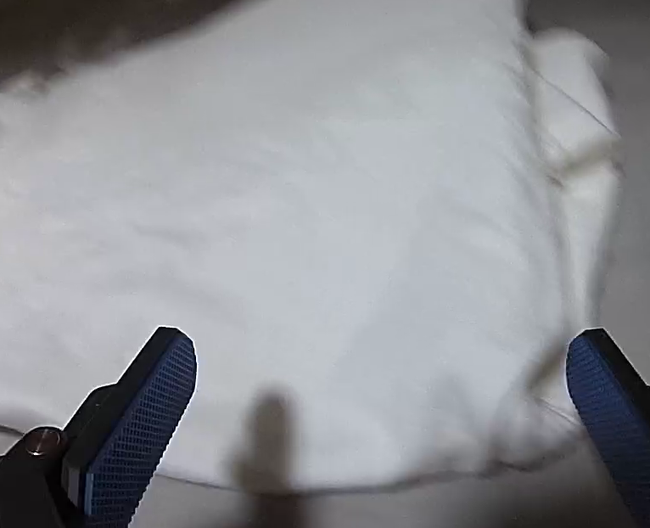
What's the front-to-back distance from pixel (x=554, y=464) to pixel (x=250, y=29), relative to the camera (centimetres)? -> 12.9
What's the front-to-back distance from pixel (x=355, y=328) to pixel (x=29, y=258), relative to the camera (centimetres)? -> 5.0
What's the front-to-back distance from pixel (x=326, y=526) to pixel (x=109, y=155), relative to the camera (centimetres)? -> 12.0
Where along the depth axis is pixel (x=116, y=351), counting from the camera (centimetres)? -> 17.2
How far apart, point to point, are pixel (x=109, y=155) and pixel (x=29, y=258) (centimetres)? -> 6.8
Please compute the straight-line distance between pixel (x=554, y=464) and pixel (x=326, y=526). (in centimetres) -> 6.1
